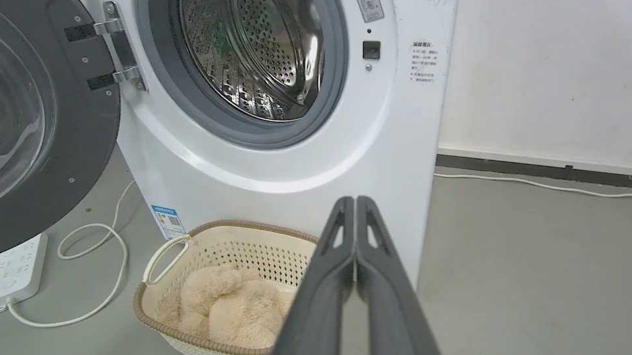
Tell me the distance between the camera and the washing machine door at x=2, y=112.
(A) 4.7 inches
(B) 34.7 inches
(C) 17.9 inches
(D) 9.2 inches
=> (C)
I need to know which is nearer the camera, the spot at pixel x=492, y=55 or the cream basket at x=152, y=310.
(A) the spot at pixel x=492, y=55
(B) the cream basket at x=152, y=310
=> (B)
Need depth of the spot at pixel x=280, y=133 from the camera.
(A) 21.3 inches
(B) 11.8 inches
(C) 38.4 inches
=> (A)
